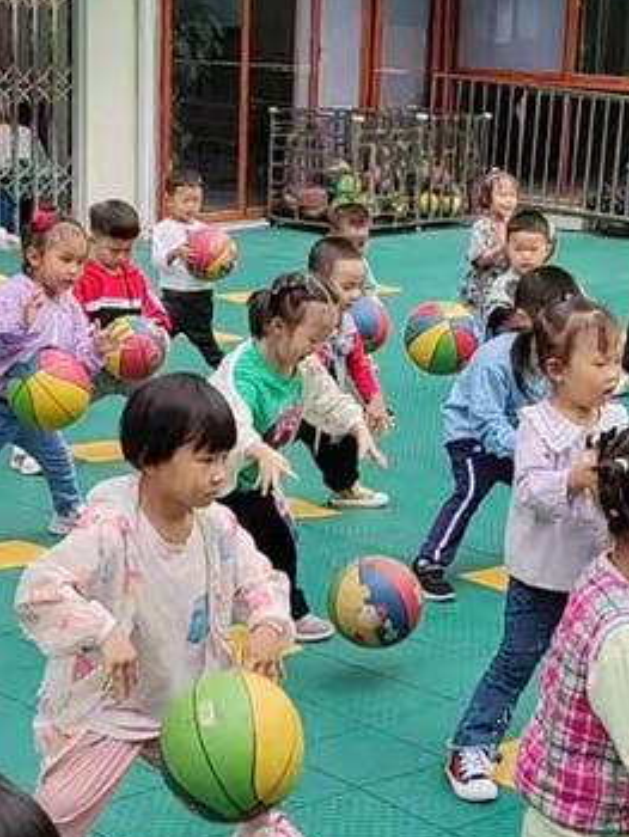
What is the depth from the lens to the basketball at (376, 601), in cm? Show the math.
Edge pixels: (329, 601), (424, 601)
Real size across the line of sight ≈ 28.8 cm
Apparent size = 424 − 329 = 95 px
Focal length ≈ 1810 px
Distance = focal length × real size ÷ apparent size = 1810 × 28.8 ÷ 95 = 548.7 cm
